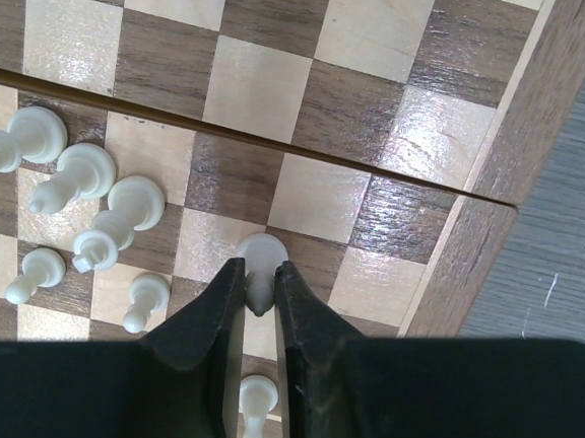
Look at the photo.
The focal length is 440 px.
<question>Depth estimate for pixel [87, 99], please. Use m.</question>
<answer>Estimated at 0.146 m.</answer>
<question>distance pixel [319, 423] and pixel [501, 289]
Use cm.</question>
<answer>17.0 cm or so.</answer>
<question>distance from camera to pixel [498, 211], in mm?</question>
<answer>Close to 157 mm.</answer>
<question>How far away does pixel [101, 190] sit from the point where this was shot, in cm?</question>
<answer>Looks like 14.6 cm.</answer>
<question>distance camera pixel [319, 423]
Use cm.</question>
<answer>Somewhere near 5.5 cm.</answer>
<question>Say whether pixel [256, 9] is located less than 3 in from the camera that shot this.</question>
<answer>No.</answer>
